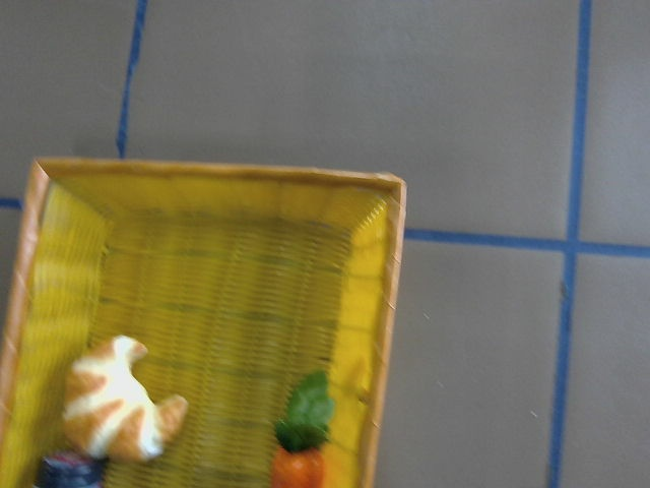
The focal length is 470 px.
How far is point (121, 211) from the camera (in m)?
0.405
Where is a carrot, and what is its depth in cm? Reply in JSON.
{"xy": [301, 432], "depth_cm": 35.4}
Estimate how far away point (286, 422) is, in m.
0.355
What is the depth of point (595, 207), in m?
0.389
